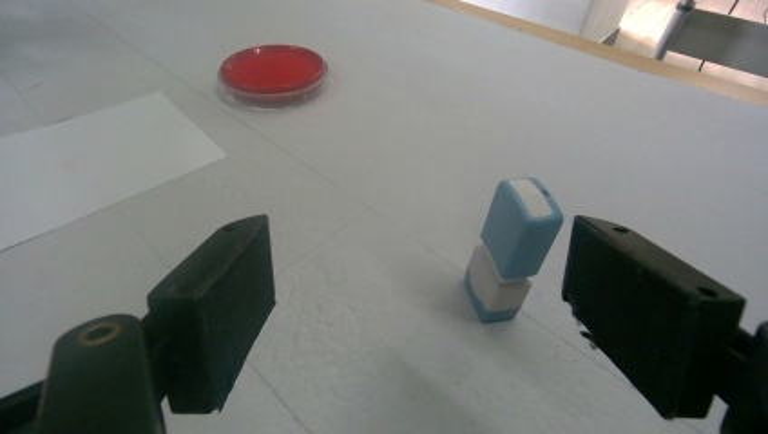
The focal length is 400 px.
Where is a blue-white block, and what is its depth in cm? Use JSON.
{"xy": [524, 221], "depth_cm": 12.5}
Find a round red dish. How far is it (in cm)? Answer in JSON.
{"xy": [270, 73], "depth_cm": 29.0}
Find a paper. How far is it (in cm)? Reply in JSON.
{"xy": [80, 163], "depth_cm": 22.7}
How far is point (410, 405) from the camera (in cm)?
14.1
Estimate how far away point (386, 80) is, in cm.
31.4
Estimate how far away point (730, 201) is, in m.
0.227
